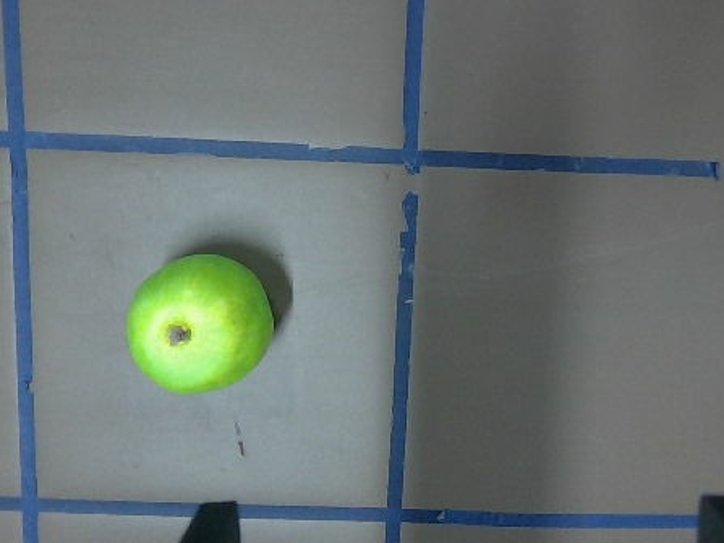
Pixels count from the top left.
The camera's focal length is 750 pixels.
Query: Determine the left-right offset of the green apple near column 200, row 323 from the fingertips. In cm, please. A rough figure will do. Say it as you would aloud.
Result: Left by thirteen centimetres
Query: remaining gripper advance to the green apple near column 200, row 323, in cm? A rough figure will do. Say it as you would aloud.
Result: Twenty-five centimetres
